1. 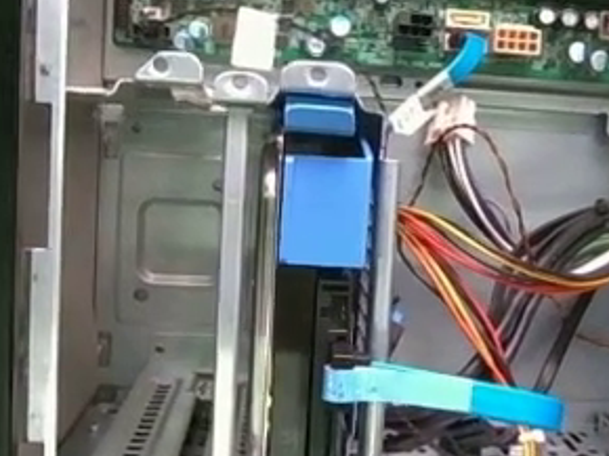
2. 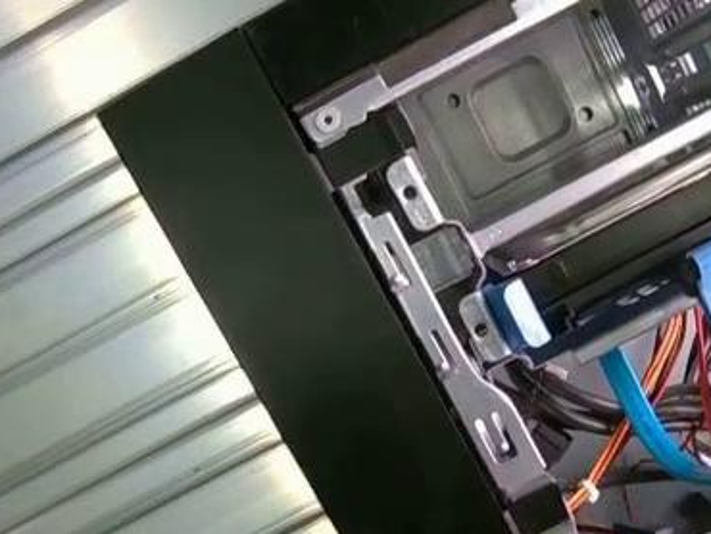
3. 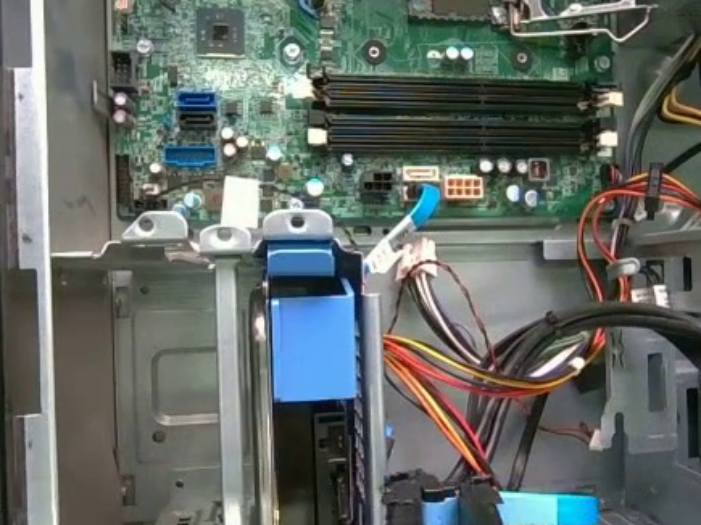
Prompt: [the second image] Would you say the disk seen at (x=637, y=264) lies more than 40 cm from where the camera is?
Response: no

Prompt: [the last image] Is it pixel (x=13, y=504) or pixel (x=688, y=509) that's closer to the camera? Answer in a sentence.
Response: Of pixel (x=13, y=504) and pixel (x=688, y=509), nearest the camera position is pixel (x=13, y=504).

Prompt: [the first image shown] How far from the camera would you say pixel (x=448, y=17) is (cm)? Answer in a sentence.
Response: From where the picture was taken, pixel (x=448, y=17) is about 32.7 cm away.

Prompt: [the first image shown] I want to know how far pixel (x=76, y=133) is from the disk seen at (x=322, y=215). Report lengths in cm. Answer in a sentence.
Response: The estimated distance from the disk seen at (x=322, y=215) to pixel (x=76, y=133) is 13.8 cm.

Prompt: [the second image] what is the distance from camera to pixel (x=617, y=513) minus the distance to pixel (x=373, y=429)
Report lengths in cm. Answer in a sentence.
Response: Seen from the camera, pixel (x=617, y=513) lies further off than pixel (x=373, y=429) by about 17.3 cm.

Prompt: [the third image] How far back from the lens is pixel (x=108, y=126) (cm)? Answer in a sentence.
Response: From the lens, pixel (x=108, y=126) is about 29.7 cm away.

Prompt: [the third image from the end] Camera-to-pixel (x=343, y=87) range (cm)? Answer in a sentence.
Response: Looking through the camera, pixel (x=343, y=87) is about 19.3 cm away.

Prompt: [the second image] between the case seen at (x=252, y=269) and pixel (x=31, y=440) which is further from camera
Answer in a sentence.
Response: Of the case seen at (x=252, y=269) and pixel (x=31, y=440), the one farther from the camera is pixel (x=31, y=440).

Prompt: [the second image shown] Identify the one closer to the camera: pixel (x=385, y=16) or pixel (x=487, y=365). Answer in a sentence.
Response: Of pixel (x=385, y=16) and pixel (x=487, y=365), nearest the camera position is pixel (x=385, y=16).

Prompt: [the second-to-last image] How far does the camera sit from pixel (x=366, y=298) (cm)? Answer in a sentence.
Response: The z-distance from the camera to pixel (x=366, y=298) is 16.5 cm.

